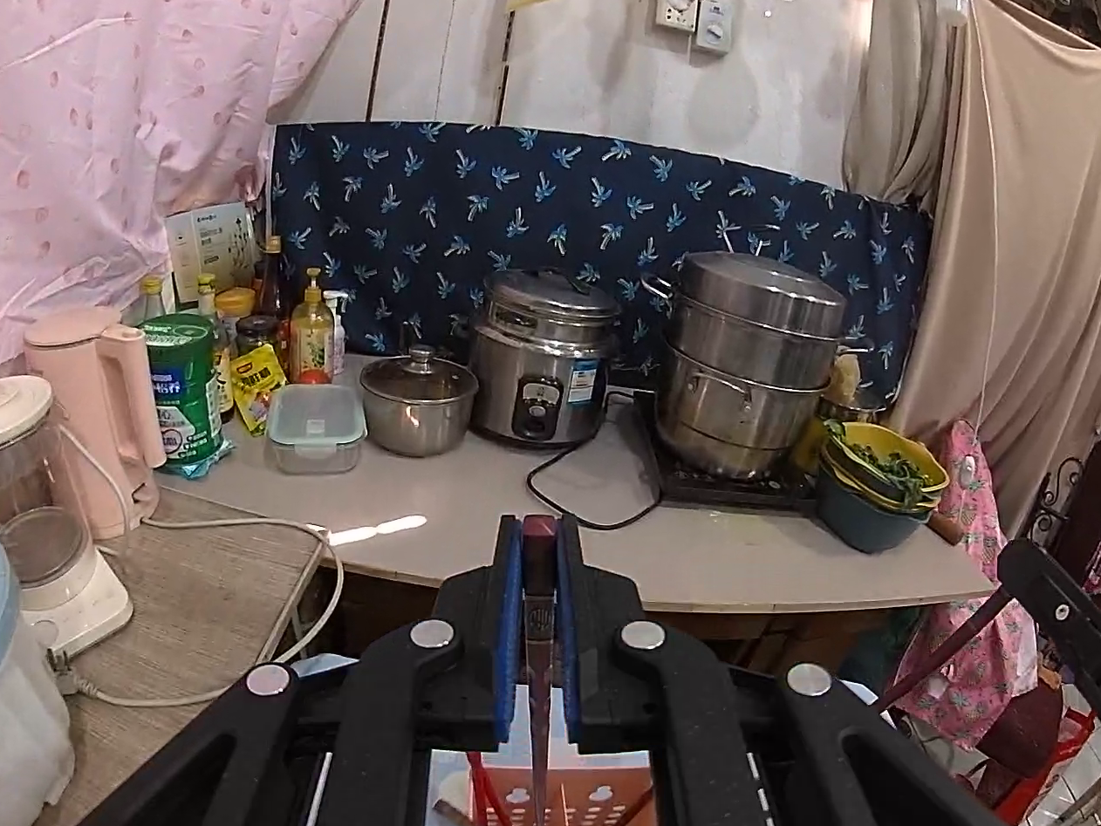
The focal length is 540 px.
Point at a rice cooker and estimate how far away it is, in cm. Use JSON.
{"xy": [541, 368], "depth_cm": 82.5}
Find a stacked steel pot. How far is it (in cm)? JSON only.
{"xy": [751, 365], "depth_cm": 73.0}
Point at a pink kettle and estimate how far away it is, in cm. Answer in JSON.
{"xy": [92, 408], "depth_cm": 41.8}
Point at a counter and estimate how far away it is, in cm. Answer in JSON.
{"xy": [711, 556], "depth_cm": 69.4}
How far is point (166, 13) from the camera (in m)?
0.520
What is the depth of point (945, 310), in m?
0.907
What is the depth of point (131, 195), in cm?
59.1
